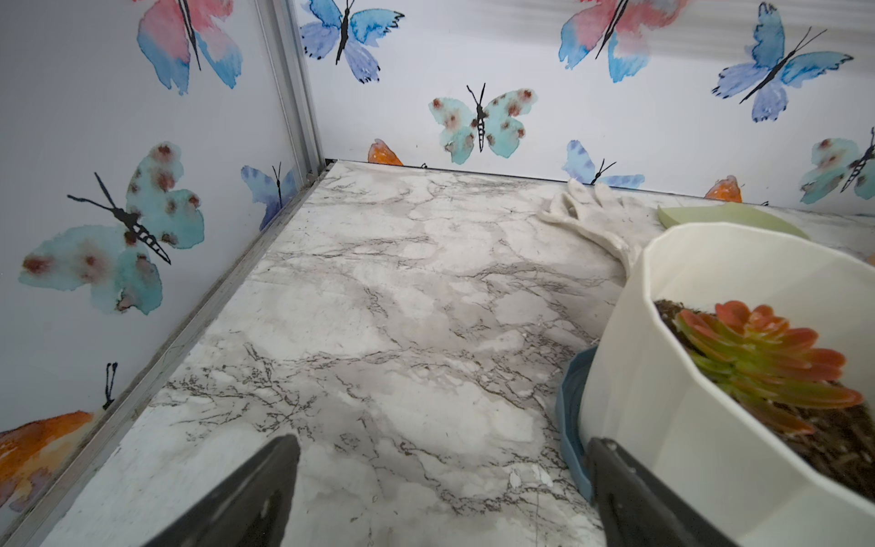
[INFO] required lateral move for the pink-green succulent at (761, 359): right
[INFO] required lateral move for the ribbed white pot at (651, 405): right
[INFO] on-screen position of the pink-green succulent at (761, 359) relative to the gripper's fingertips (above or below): above
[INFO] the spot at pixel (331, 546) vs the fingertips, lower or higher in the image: lower
